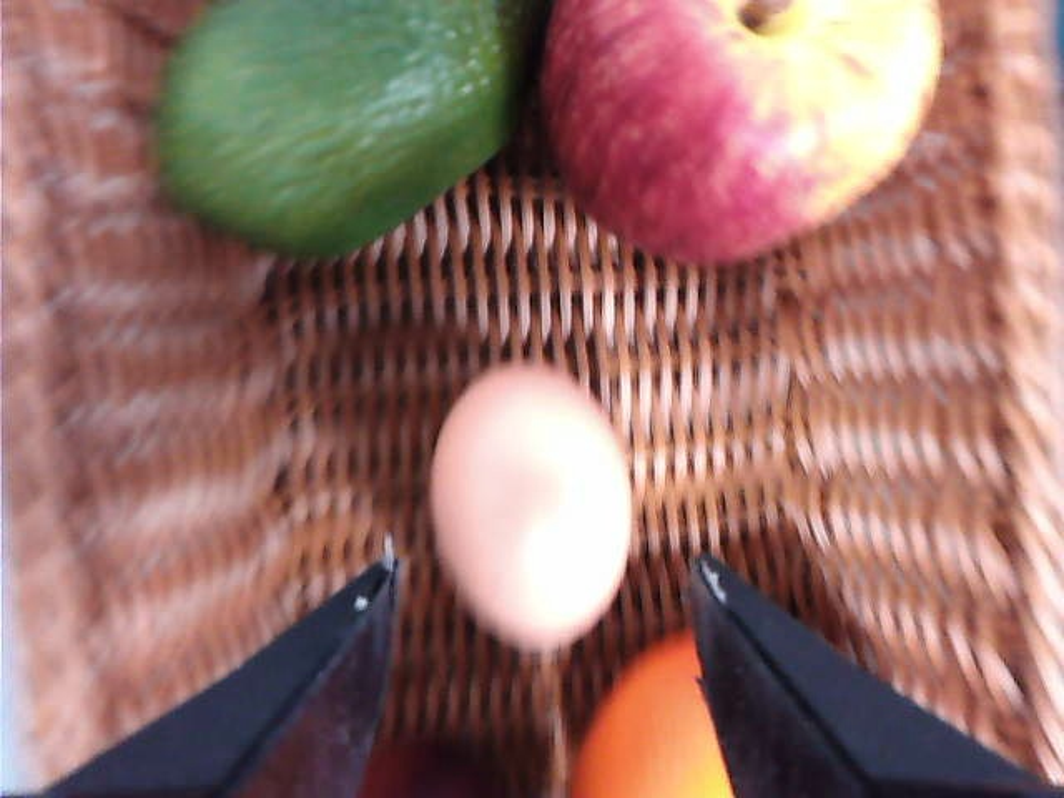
the egg located at [529, 494] longest visible dimension - 6.2 cm.
the egg located at [529, 494] grasp width - 4.4 cm.
the green fruit located at [320, 120] camera depth - 13.1 cm.
depth of the basket located at [837, 408] - 18.6 cm.
sensor-to-egg located at [529, 494] distance - 15.3 cm.
